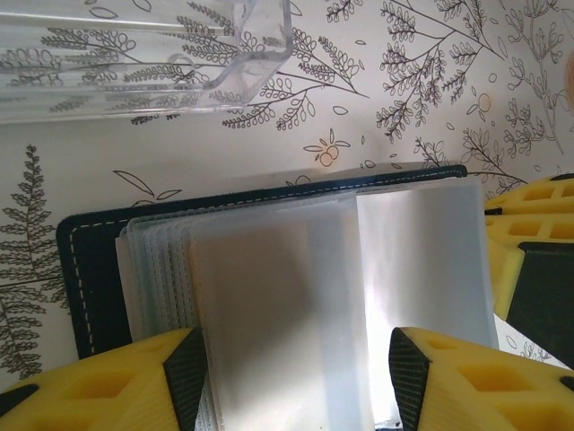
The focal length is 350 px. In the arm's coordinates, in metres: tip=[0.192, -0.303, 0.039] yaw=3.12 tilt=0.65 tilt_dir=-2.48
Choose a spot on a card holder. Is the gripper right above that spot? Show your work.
Card holder: at (90, 268)
Going straight down, the gripper lands at: (276, 330)
Gap right in the picture ≈ -0.047 m
Gap up in the picture ≈ 0.021 m
Picture right, in the arm's axes = (cos(yaw), sin(yaw)) = (cos(3.12), sin(3.12)) = (-1.000, 0.022)
Picture up, in the arm's axes = (-sin(yaw), cos(yaw)) = (-0.022, -1.000)
Move = gap right × picture right + gap up × picture up = -0.047 × (-1.000, 0.022) + 0.021 × (-0.022, -1.000) = (0.047, -0.022) m
Goal = tip + move = (0.192, -0.303) + (0.047, -0.022) = (0.239, -0.325) m
Length of the move = √(0.047² + (-0.022)²) = 0.052 m
Lined up (within 0.02 m)? 0.052 ≥ 0.02, so no
